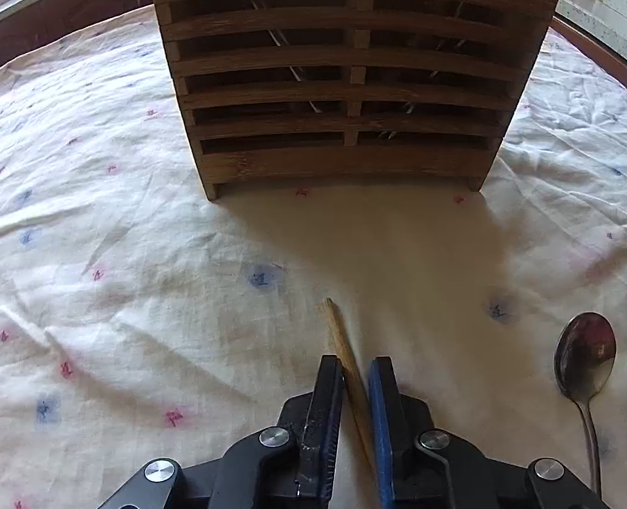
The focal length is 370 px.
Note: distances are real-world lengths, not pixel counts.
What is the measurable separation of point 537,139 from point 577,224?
7.5 centimetres

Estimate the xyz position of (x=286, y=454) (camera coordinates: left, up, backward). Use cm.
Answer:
(0.6, -4.1, -7.0)

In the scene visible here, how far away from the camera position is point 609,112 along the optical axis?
0.249 m

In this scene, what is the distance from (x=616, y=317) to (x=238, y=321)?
171 mm

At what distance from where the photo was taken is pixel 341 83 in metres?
0.132

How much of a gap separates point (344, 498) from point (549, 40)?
0.507 metres

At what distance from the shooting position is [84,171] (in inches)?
7.49

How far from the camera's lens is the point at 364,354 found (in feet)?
0.421

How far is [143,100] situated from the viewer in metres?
0.234

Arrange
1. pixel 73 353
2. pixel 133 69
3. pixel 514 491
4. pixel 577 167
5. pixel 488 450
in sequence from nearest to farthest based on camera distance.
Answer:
pixel 514 491 → pixel 488 450 → pixel 73 353 → pixel 577 167 → pixel 133 69

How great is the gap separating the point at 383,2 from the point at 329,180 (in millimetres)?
91

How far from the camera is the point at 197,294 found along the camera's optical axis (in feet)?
0.468

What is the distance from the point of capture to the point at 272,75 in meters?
0.132

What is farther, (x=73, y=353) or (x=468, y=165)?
(x=468, y=165)

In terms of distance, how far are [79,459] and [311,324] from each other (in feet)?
0.341

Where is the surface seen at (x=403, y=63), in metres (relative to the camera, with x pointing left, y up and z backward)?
(-0.032, 0.072, -0.124)

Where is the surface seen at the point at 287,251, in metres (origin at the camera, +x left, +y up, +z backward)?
(0.011, 0.001, -0.155)

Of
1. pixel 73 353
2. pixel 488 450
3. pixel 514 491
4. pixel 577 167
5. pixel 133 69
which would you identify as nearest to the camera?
pixel 514 491

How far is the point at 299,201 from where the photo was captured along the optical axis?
17.2cm

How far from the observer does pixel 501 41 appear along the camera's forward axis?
114 millimetres

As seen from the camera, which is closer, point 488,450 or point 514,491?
point 514,491

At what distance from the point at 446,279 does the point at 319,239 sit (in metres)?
0.056

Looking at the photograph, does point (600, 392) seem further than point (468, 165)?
No
